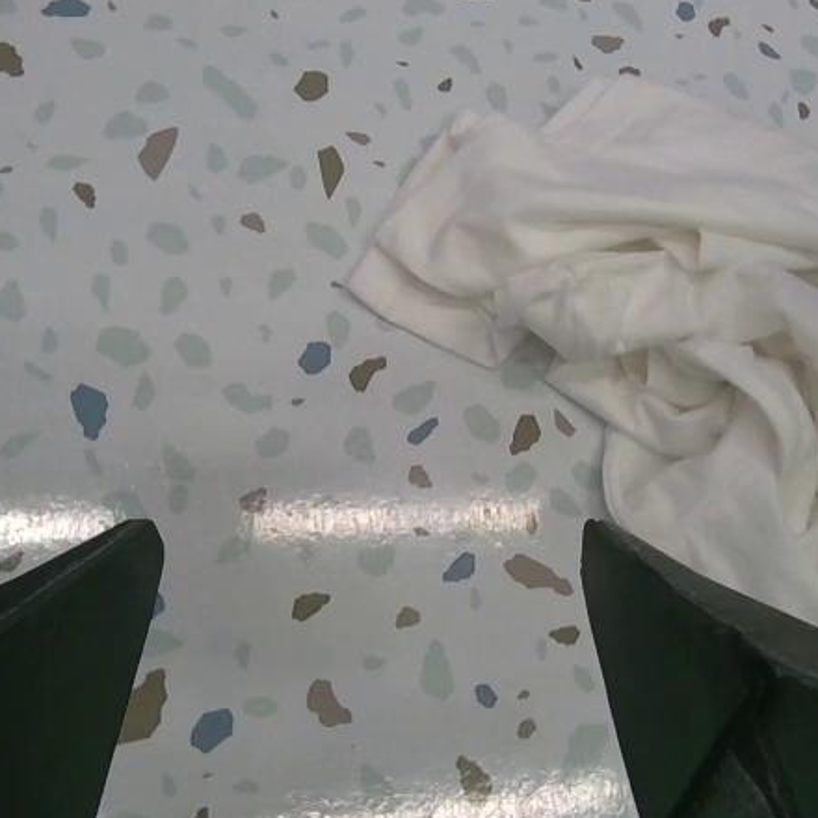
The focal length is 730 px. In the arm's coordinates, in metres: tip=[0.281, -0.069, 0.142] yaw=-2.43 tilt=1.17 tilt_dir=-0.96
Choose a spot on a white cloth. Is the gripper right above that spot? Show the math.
White cloth: pixel (770, 337)
Where the gripper would land: (296, 589)
Error right in the image ≈ 0.179 m
Error up in the image ≈ 0.099 m
Image right, in the arm's axes = (cos(yaw), sin(yaw)) = (cos(-2.43), sin(-2.43)) = (-0.757, -0.653)
Image up, in the arm's axes = (-sin(yaw), cos(yaw)) = (0.653, -0.757)
Move = error right × image right + error up × image up = 0.179 × (-0.757, -0.653) + 0.099 × (0.653, -0.757) = (-0.071, -0.192) m
Target = tip + move = (0.281, -0.069) + (-0.071, -0.192) = (0.210, -0.261) m
Distance to move = √((-0.071)² + (-0.192)²) = 0.205 m
Lined up (within 0.02 m)? 0.205 ≥ 0.02, so no
